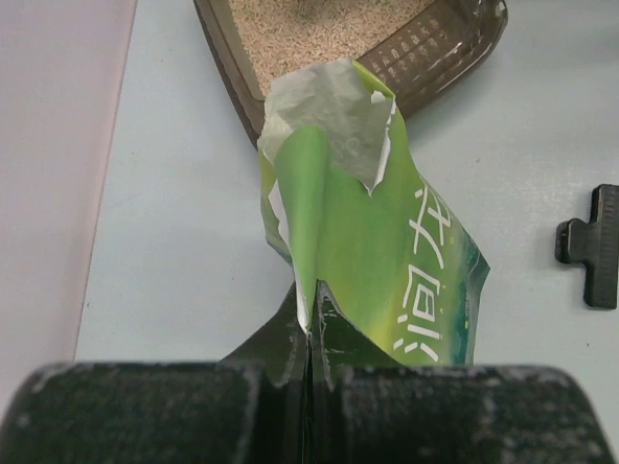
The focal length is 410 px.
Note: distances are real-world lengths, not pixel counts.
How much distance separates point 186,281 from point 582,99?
0.45 metres

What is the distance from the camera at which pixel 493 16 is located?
0.33 m

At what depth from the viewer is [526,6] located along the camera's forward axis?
38.5 cm

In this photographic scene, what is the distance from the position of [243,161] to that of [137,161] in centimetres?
17.2

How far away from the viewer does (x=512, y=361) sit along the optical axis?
342 millimetres

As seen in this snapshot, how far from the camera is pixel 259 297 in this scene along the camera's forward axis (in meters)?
0.45

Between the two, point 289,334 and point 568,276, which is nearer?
point 289,334

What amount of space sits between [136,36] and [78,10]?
0.257 ft

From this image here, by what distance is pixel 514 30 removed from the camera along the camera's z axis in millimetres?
386

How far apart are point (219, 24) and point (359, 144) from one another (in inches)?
12.88

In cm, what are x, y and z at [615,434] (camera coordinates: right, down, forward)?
(23.3, 15.4, 30.6)

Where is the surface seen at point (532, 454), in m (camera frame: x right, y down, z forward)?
(0.017, 0.016, 0.030)

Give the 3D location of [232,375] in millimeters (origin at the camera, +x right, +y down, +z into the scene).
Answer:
(-6, 12, 34)

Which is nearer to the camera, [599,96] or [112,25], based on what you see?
[599,96]

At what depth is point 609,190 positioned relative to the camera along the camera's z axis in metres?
0.33

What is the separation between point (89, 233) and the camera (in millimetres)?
572

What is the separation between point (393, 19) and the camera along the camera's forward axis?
429 millimetres

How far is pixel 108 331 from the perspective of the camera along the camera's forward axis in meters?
0.53

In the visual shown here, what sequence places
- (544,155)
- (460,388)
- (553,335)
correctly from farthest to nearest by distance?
(544,155)
(553,335)
(460,388)

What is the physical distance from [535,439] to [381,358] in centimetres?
5.1

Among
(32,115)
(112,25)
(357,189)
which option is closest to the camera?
(357,189)

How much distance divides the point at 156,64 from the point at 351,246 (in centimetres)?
54.1

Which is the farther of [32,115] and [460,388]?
[32,115]
